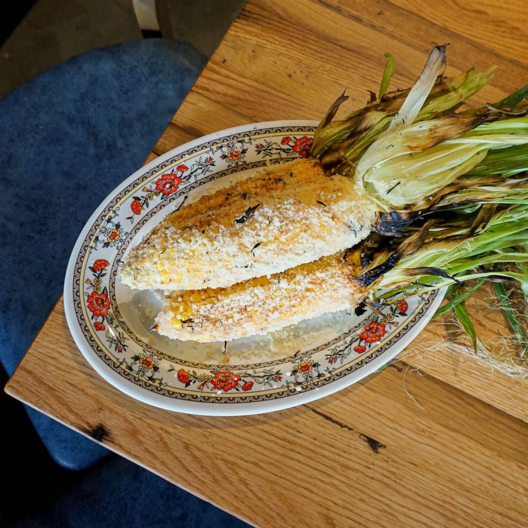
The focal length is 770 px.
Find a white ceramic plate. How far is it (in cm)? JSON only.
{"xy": [232, 363], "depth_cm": 58.7}
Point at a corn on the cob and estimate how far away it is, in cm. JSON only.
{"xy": [253, 230], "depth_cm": 55.1}
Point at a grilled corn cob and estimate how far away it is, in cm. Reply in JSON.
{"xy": [318, 193], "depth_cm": 55.7}
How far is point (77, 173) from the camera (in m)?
0.67
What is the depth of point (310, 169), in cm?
58.0
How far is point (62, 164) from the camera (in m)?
0.67
